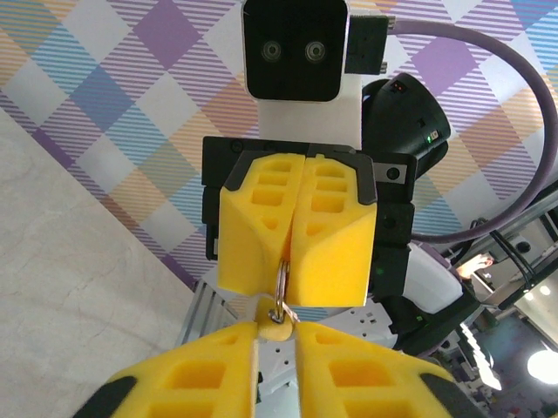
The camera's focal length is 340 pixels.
### So how far away from us is the spot at pixel (306, 393) in this picture?
roughly 0.065 metres

### What's the camera depth reading for the spot at pixel (364, 258)?
roughly 0.099 metres

### depth of the spot at pixel (499, 195)
roughly 0.697 metres

